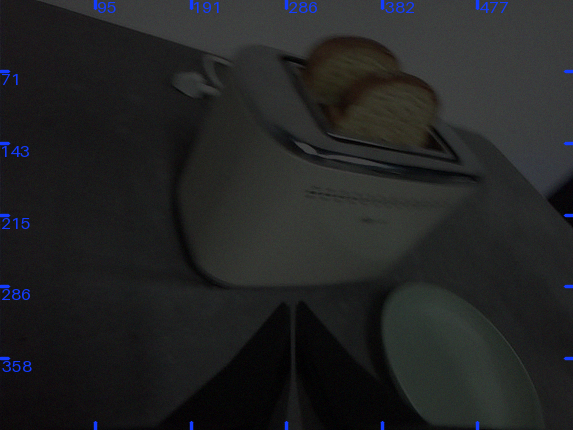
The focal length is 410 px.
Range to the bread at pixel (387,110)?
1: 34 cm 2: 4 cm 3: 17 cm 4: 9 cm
1
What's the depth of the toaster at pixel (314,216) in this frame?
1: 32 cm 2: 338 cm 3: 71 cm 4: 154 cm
1
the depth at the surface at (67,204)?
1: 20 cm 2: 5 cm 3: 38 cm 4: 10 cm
3
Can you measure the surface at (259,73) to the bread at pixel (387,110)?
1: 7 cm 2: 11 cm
2
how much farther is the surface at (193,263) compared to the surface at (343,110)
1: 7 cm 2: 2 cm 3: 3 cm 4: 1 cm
1
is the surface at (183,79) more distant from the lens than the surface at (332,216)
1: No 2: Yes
2
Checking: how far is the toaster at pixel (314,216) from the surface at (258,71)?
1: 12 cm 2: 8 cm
1
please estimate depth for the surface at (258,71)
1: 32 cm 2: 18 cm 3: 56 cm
1
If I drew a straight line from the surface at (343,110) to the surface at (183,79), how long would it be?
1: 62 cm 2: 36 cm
2
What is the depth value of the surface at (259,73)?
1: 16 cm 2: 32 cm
2
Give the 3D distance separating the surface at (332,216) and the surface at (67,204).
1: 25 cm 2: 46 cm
1
